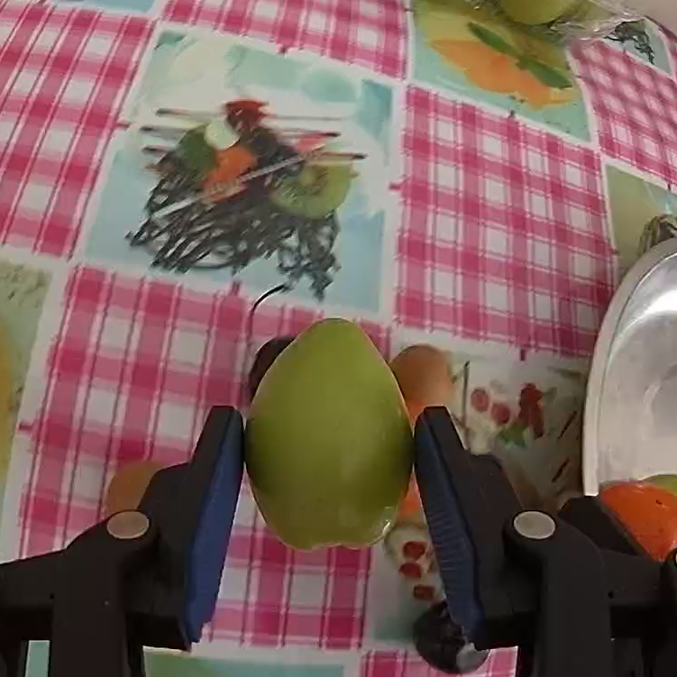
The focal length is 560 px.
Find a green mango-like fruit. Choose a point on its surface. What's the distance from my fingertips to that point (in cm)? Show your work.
Where the fingertips would meet: pixel (322, 425), depth ≈ 13.1 cm
Green mango-like fruit: pixel (328, 427), depth ≈ 11.0 cm
Ahead = object depth - fingertip depth = 11.0 - 13.1 = -2.1 cm
Right of the fingertips ≈ 0.1 cm
Down from the fingertips ≈ -0.5 cm
Distance = sqrt(ahead^2 + right^2 + down^2) = sqrt((-2.1)^2 + 0.1^2 + (-0.5)^2) = 2.2 cm
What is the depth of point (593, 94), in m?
0.308
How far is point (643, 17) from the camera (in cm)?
38.5
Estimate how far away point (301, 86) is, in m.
0.244
